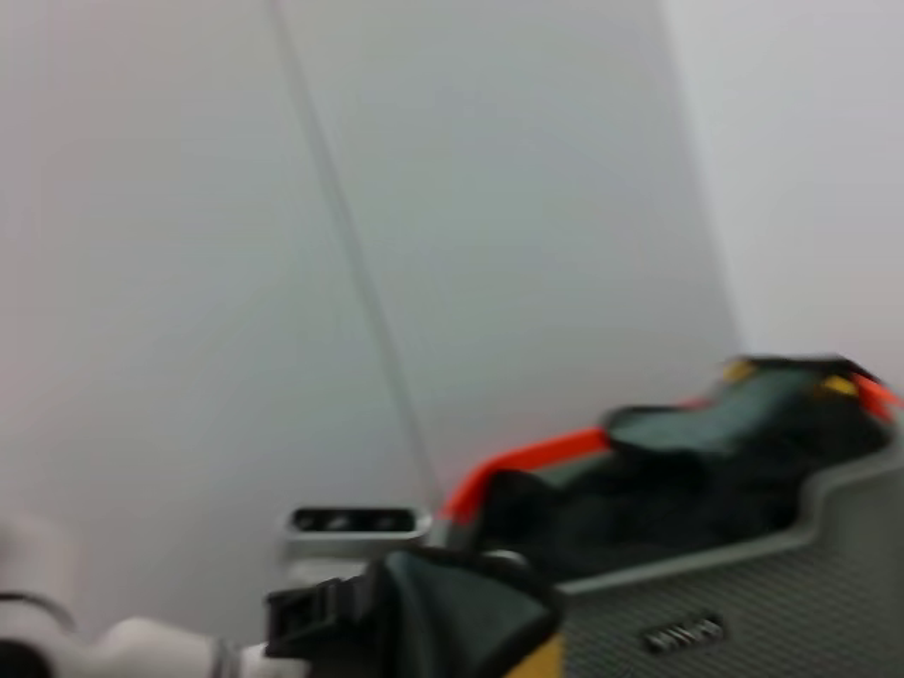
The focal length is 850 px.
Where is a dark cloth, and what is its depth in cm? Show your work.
Position in the image: (651, 504)
Endpoints: (499, 549), (859, 406)
Span in pixels = √((859 - 499)² + (549 - 406)²) = 387 px
Physical span ≈ 33.2 cm
Depth = focal length · physical span / span in pixels = 850 · 33.2 / 387 = 72.9 cm
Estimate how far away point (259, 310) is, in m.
0.826
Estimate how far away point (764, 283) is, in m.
0.928
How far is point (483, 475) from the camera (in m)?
0.888
